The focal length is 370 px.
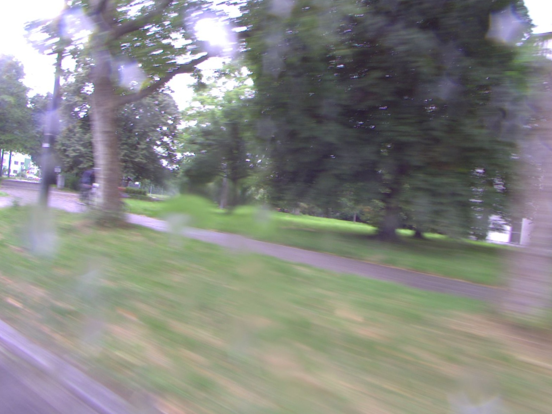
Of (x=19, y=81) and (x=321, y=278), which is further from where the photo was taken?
(x=19, y=81)

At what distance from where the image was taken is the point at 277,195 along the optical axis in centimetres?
1709

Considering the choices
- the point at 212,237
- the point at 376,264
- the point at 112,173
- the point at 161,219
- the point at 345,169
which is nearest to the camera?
the point at 376,264

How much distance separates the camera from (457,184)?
442 inches

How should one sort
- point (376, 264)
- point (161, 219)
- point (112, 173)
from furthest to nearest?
point (161, 219), point (112, 173), point (376, 264)

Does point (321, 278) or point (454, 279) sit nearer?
point (321, 278)

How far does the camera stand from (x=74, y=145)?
32134 mm

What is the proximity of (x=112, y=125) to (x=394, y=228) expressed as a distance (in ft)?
40.5

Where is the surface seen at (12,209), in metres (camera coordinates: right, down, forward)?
(-9.14, 0.09, 13.52)

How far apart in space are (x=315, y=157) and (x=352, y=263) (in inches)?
186

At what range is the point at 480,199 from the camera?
1219 centimetres

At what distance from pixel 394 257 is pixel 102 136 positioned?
27.2 ft

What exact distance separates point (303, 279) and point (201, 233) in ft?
20.8

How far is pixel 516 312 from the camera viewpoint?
381cm

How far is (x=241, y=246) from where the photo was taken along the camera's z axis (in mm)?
9927

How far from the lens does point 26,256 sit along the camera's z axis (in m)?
6.45

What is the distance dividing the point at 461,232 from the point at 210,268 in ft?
27.5

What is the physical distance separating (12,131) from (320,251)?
36.1 meters

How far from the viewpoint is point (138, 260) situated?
22.1 ft

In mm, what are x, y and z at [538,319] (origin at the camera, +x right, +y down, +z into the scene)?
(2850, 1178, 3708)

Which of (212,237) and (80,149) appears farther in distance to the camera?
(80,149)

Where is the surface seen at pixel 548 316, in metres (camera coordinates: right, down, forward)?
(2.79, 1.08, 3.50)

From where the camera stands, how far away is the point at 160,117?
35740mm
